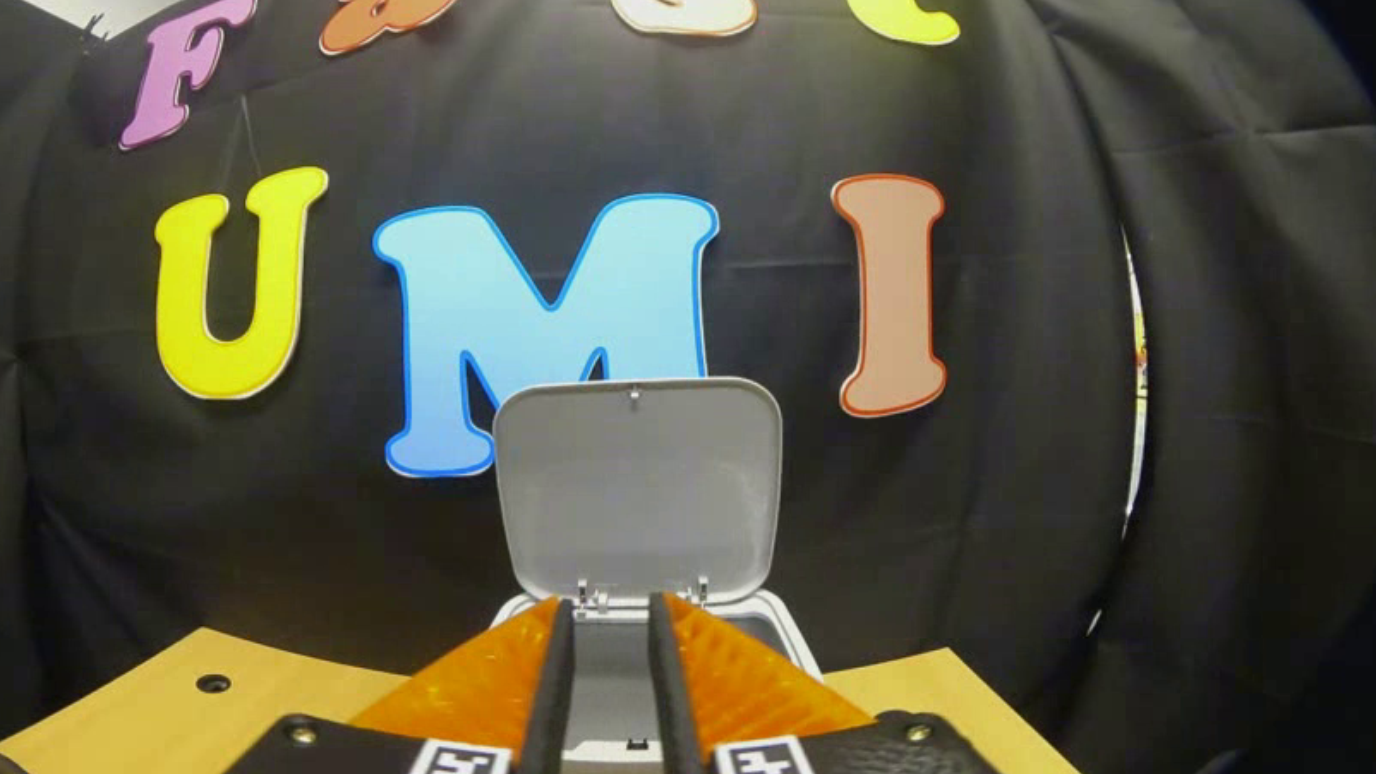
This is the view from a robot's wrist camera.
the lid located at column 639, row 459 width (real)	18.5 centimetres
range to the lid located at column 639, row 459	34.4 centimetres
